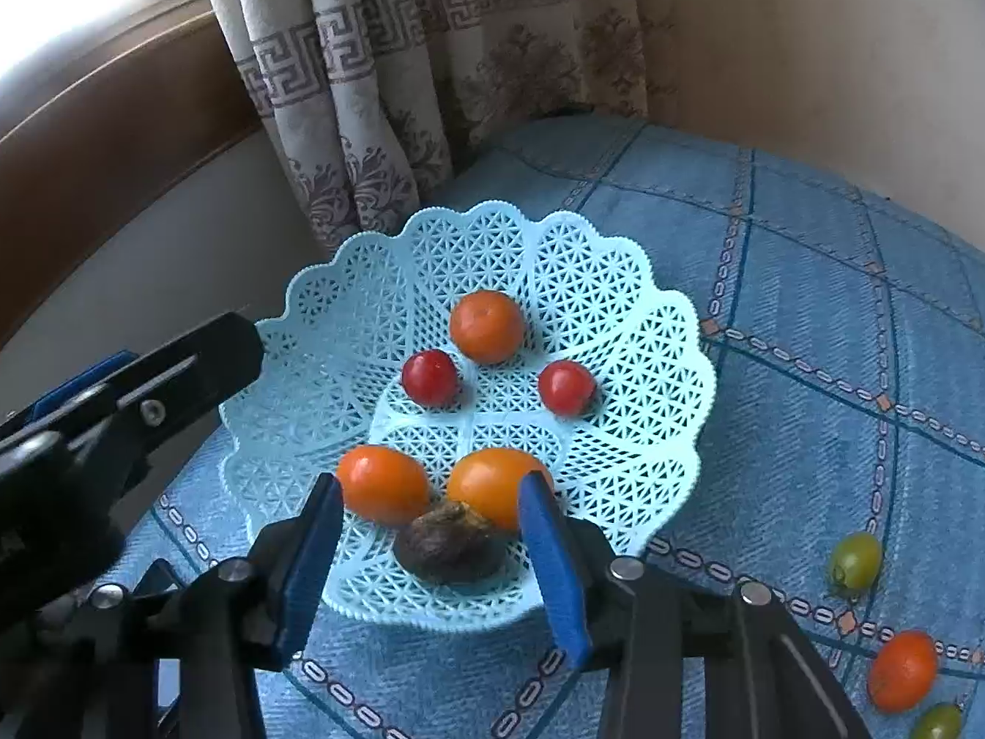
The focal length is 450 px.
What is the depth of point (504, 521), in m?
0.170
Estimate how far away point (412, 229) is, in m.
0.255
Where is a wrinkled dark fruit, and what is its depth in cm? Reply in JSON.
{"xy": [449, 547], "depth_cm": 14.9}
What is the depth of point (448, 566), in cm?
14.6
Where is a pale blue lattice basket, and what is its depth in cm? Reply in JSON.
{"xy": [624, 464], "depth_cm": 17.3}
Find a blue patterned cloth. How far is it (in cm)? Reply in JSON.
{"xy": [811, 434], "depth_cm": 16.9}
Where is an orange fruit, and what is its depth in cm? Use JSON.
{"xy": [485, 325], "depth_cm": 22.5}
